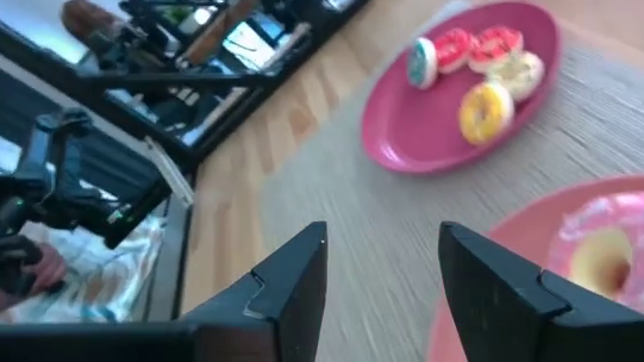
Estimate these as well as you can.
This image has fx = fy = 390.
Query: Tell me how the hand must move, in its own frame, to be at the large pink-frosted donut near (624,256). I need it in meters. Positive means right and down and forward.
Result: (0.114, 0.040, 0.057)
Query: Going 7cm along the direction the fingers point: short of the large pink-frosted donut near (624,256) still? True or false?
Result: false
